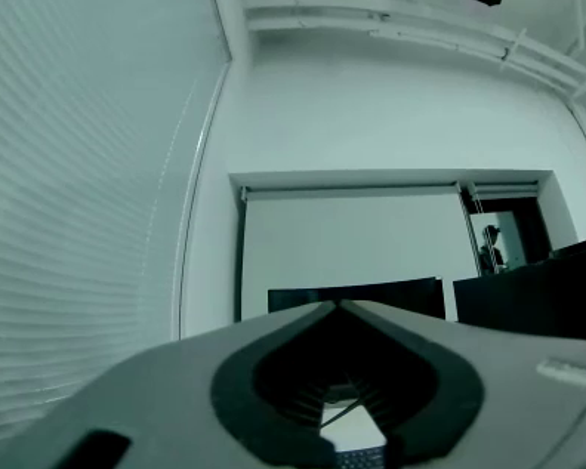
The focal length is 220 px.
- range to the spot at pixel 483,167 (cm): 96
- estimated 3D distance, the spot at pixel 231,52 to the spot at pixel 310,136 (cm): 63
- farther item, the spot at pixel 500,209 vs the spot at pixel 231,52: spot at pixel 500,209
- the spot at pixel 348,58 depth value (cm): 129
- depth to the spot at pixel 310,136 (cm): 111
